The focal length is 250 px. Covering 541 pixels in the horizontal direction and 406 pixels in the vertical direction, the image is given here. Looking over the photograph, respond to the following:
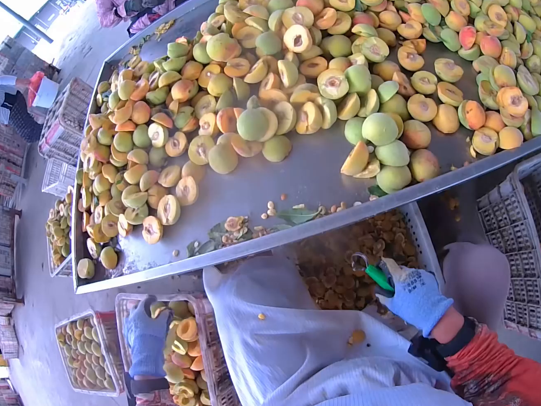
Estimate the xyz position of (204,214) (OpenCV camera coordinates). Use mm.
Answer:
(-142, 24, 534)

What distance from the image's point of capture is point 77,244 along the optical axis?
24.94 inches

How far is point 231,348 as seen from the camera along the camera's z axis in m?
0.410

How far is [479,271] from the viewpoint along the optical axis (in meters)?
0.320

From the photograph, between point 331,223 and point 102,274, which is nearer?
point 331,223

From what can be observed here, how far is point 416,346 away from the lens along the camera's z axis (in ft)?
0.927

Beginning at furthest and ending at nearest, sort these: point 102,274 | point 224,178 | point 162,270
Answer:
point 102,274
point 224,178
point 162,270

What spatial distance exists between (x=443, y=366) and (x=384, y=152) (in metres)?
0.368

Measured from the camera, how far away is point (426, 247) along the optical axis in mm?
474

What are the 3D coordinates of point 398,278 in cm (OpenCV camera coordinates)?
(18.2, 10.7, 31.5)

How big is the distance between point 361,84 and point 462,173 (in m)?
0.250

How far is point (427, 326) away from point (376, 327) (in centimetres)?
16.7

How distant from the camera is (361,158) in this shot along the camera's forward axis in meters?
0.390

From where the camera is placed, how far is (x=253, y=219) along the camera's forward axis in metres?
0.483

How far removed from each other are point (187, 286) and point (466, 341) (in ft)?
3.189

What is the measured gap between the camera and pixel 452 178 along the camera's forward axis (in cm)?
33.9

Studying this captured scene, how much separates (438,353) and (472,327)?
62 mm

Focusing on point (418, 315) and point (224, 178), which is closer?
point (418, 315)

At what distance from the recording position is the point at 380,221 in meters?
0.625

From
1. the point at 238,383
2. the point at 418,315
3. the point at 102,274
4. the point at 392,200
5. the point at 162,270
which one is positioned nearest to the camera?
the point at 418,315

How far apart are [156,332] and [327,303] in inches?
17.10

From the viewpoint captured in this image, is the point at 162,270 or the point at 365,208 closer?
the point at 365,208

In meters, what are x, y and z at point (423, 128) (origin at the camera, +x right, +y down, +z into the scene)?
(0.275, -0.135, 0.383)
